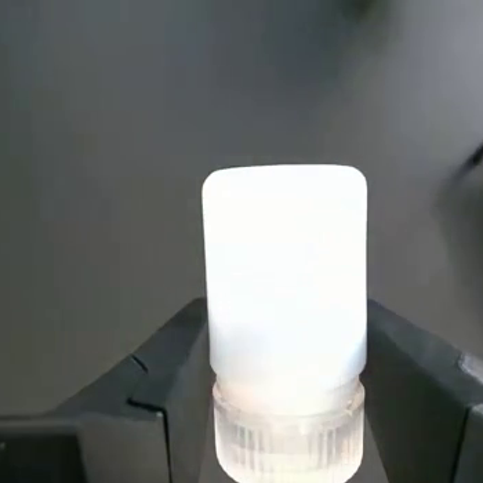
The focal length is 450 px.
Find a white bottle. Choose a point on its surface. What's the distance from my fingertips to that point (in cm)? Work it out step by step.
Where the fingertips would meet: at (294, 324), depth ≈ 10.9 cm
White bottle: at (284, 211), depth ≈ 8.1 cm
Ahead = object depth − fingertip depth = 8.1 − 10.9 = -2.8 cm
Right of the fingertips ≈ -0.4 cm
Down from the fingertips ≈ -2.5 cm
Total distance = √(ahead² + right² + down²) = √((-2.8)² + (-0.4)² + (-2.5)²) = 3.8 cm
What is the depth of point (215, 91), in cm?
42.1
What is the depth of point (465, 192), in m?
0.396
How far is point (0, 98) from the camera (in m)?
0.415
